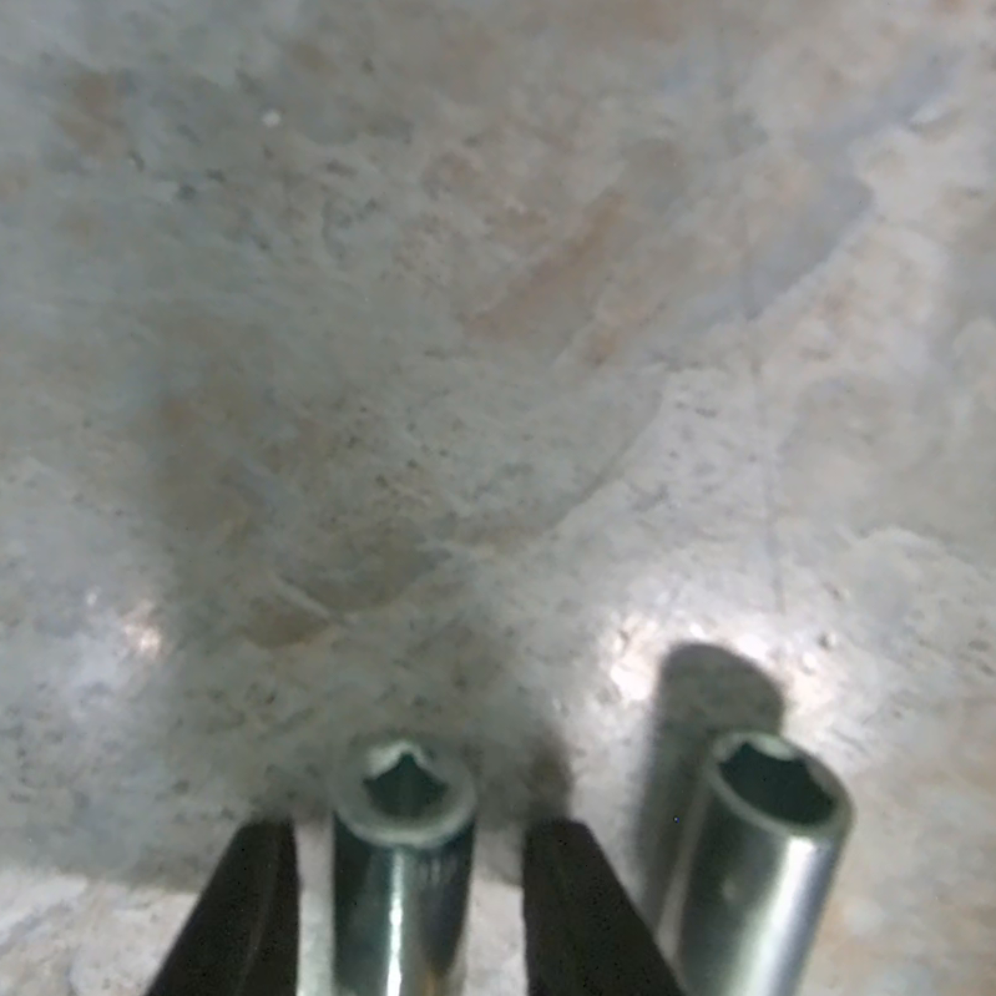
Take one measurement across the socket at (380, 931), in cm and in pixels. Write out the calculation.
Actual span ~ 1.3 cm
Edge pixels: (333, 928), (465, 938)
Span in the image = sqrt((465 - 333)**2 + (938 - 928)**2) = 132 px
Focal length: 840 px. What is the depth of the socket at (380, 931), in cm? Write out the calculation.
Distance = focal length * actual span / span in the image = 840 * 1.3 / 132 = 8.3 cm
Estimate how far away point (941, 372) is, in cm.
8.0
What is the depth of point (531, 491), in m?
0.08
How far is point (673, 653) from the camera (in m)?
0.09
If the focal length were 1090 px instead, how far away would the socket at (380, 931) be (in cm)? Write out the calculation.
Distance = focal length * actual span / span in the image = 1090 * 1.3 / 132 = 10.7 cm
